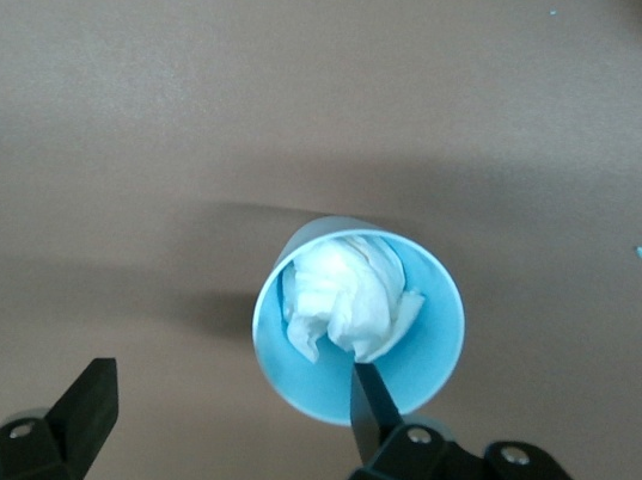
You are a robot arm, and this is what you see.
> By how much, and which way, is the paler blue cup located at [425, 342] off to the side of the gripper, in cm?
Right by 7.8 centimetres
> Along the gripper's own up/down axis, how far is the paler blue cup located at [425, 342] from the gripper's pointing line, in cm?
Up by 0.8 centimetres
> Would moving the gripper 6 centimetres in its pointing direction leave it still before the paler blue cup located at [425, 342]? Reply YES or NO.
NO
